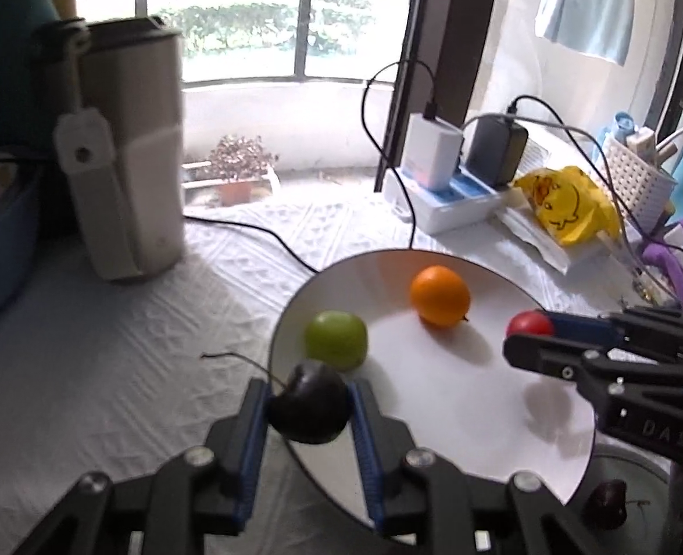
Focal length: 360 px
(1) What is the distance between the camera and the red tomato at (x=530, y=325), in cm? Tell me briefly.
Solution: 16.5 cm, roughly.
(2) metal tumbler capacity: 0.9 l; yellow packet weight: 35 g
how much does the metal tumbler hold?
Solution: the metal tumbler holds 0.9 l.
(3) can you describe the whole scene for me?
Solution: a gripper in front holds a dark cherry by a white plate that has a green and an orange round fruit on it, while a second gripper on the right holds a small red one. around the plate are a tall metal tumbler, some chargers with black cables, a yellow packet and a small dish with another dark cherry. there's a window behind with a potted plant and greenery outside.
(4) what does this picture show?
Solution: two robot grippers are handling small fruits around a white plate on a cloth-covered table by a window.
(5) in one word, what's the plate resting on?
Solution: tablecloth
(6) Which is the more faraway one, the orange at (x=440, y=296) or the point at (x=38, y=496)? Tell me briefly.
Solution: I think the orange at (x=440, y=296).
